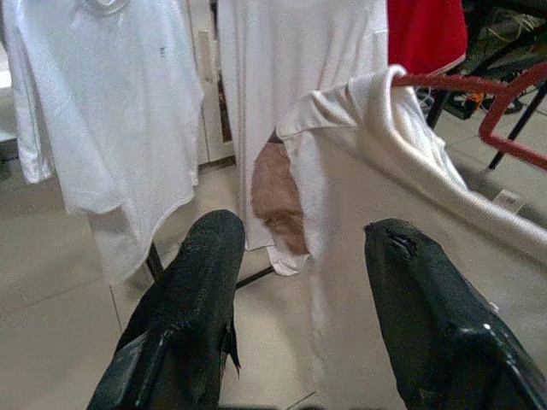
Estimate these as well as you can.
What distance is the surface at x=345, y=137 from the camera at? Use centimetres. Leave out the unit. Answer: 29.5
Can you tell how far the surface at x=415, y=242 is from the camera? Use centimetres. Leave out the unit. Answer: 7.7
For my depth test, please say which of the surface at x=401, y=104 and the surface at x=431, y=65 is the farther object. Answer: surface at x=431, y=65
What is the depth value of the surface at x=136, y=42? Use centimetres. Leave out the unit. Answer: 52.4
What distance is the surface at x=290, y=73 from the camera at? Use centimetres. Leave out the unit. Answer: 66.0
